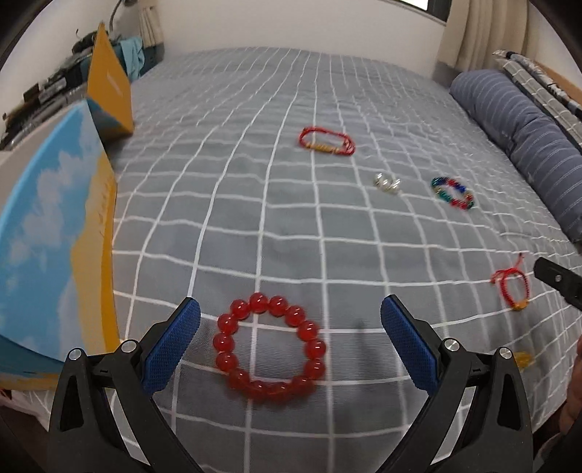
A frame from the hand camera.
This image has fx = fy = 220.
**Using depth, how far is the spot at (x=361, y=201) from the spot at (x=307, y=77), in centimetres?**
about 62.0 cm

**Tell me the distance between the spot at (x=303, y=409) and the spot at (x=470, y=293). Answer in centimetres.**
about 17.6 cm

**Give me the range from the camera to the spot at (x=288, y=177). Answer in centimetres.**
about 23.1 cm

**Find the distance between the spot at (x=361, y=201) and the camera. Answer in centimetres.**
about 21.1 cm

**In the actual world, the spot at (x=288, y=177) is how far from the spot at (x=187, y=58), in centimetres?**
about 105.9 cm

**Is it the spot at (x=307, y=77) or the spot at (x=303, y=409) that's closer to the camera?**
the spot at (x=303, y=409)

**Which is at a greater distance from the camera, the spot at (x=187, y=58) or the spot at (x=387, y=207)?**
the spot at (x=187, y=58)

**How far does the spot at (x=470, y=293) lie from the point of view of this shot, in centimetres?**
about 15.5 cm

